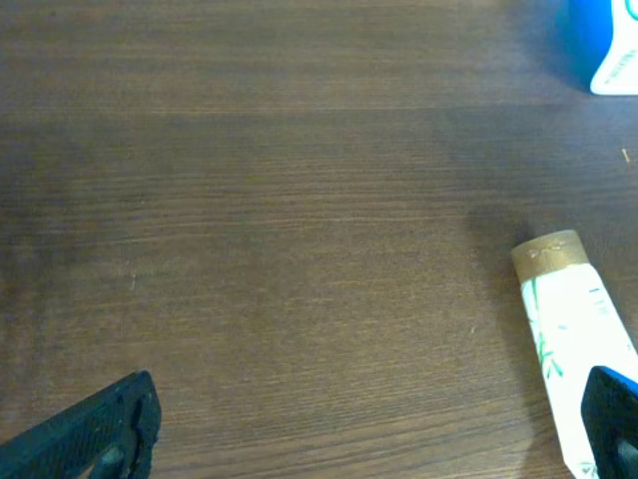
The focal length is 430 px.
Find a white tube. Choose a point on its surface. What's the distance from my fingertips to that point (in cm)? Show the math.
Where the fingertips would meet: at (369, 393), depth ≈ 9.5 cm
White tube: at (580, 337), depth ≈ 27.2 cm
Ahead = object depth − fingertip depth = 27.2 − 9.5 = 17.7 cm
Right of the fingertips ≈ 13.2 cm
Down from the fingertips ≈ 2.7 cm
Distance = √(ahead² + right² + down²) = √(17.7² + 13.2² + 2.7²) = 22.2 cm
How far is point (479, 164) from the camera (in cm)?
36.4
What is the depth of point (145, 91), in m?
0.359
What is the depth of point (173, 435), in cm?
27.0
